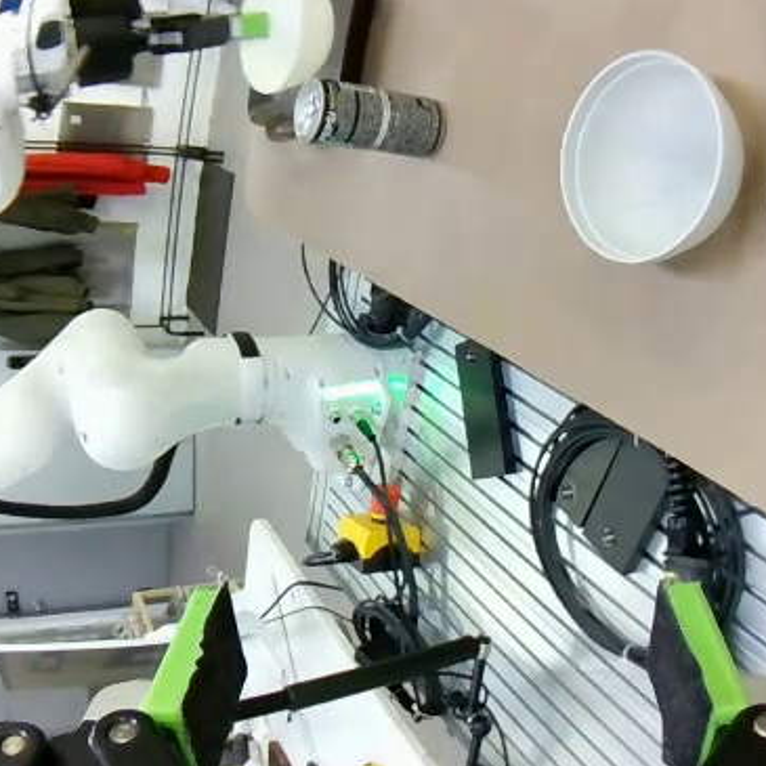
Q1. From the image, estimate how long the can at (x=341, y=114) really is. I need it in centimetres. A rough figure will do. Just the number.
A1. 12

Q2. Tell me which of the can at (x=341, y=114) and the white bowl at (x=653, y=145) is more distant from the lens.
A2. can

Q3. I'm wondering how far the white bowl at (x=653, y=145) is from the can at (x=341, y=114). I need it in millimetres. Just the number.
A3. 256

